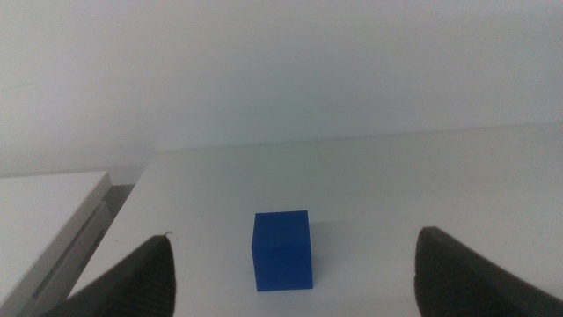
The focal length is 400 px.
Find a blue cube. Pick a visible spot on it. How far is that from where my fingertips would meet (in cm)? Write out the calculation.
Where the fingertips would meet: at (294, 262), depth ≈ 11.9 cm
Blue cube: at (280, 238), depth ≈ 34.5 cm
Forward = object depth − fingertip depth = 34.5 − 11.9 = 22.6 cm
Right of the fingertips ≈ -0.5 cm
Down from the fingertips ≈ 3.8 cm
Straight-line distance = √(forward² + right² + down²) = √(22.6² + (-0.5)² + 3.8²) = 22.9 cm
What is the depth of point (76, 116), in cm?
61.3
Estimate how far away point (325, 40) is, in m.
0.564
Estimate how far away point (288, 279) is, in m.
0.351
